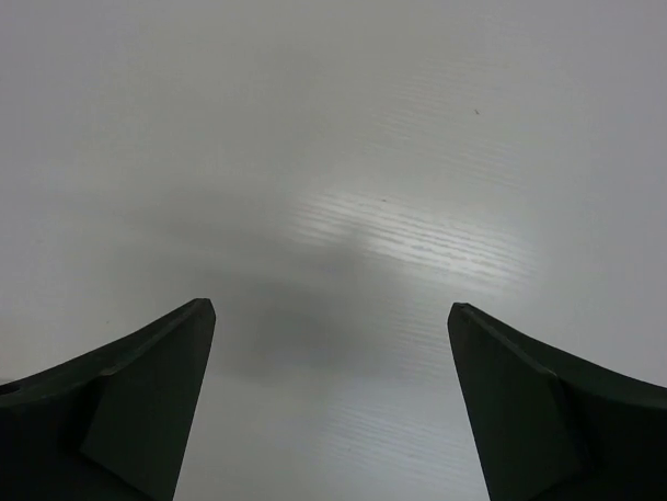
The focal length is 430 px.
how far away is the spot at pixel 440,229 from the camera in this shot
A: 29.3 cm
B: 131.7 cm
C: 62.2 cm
A
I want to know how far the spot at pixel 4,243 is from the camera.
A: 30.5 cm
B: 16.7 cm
A
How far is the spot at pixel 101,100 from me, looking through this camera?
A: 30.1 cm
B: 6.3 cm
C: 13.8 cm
A
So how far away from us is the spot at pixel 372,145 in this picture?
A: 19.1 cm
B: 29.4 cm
B
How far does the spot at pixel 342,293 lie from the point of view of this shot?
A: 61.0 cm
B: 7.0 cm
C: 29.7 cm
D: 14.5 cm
C
